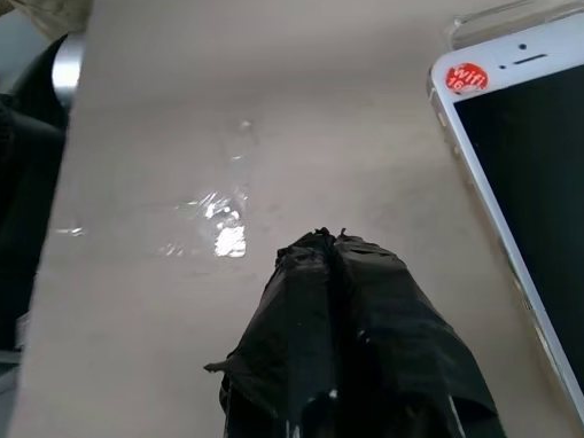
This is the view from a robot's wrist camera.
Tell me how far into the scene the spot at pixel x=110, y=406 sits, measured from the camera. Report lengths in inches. 5.1 inches.
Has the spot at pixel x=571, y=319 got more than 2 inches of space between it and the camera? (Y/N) Y.
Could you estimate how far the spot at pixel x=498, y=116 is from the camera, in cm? 13.5 centimetres.
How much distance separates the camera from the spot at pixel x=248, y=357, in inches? 2.4 inches.
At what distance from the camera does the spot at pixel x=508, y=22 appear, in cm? 14.7 centimetres.
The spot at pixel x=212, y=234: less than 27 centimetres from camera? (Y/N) Y.
